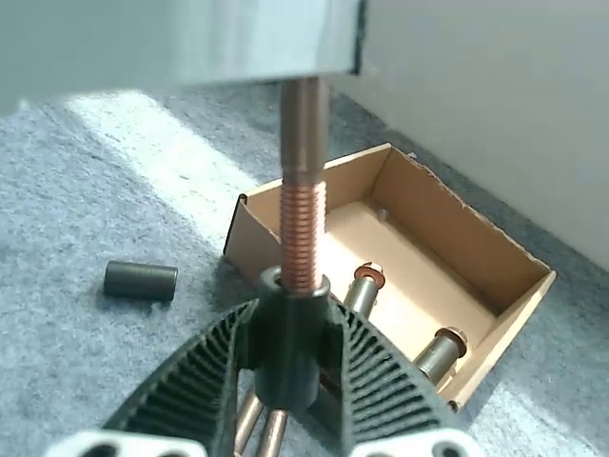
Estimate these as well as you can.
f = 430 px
(1) Is pixel <9, 307> further away from the camera than pixel <231, 256>?
Solution: no
(2) Is the loose sleeve at <142, 280> further away from the camera than pixel <394, 124>?
Solution: no
(3) Is pixel <173, 276> further away from the camera than pixel <502, 106>?
Solution: no
(4) If I'm looking through this camera, how far away is pixel <438, 272> in cm? Reply in plain English.
Solution: Pixel <438, 272> sits about 32.5 centimetres away.
(5) Measure how far pixel <394, 124> and pixel <231, 256> are from each other. (Unit: cm) Reply in plain English.
Solution: About 29.7 centimetres apart.
